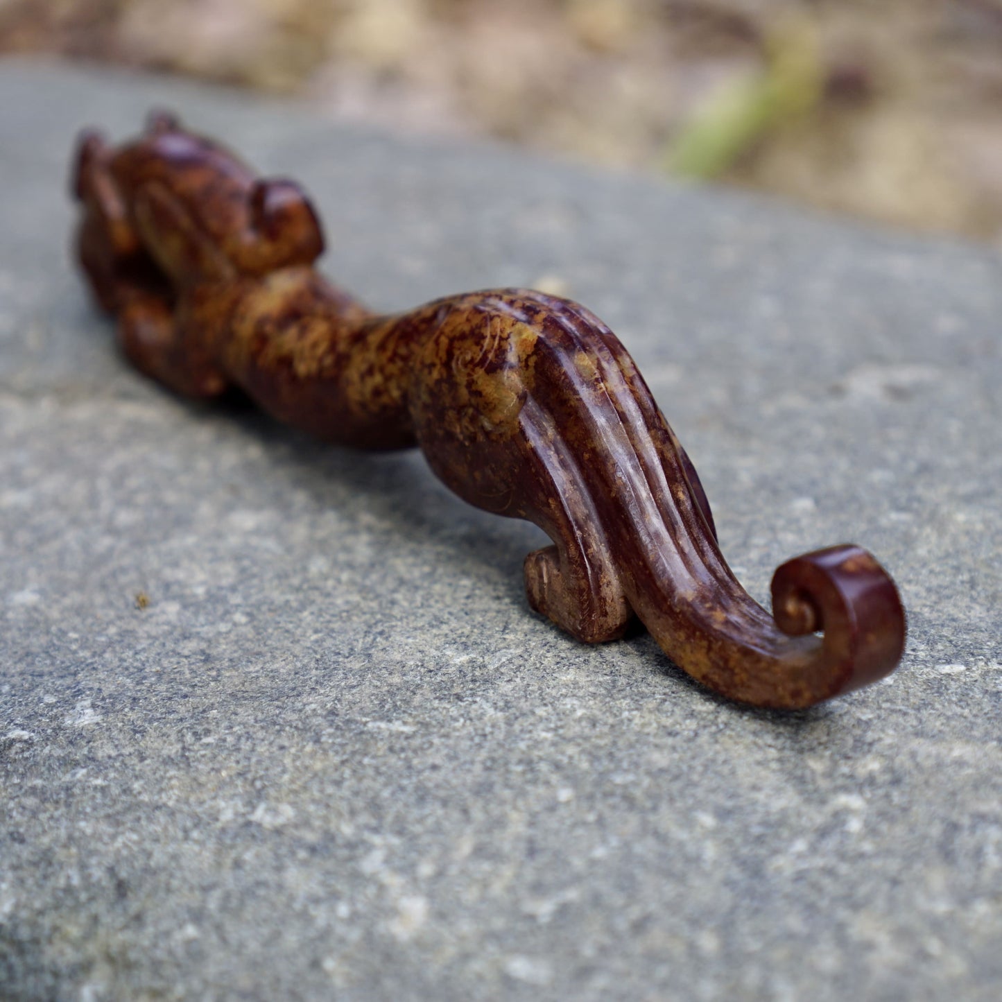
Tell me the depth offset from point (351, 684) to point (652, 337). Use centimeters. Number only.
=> 8.1
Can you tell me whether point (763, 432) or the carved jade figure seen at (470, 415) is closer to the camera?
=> carved jade figure seen at (470, 415)
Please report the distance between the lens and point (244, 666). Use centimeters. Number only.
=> 17.1
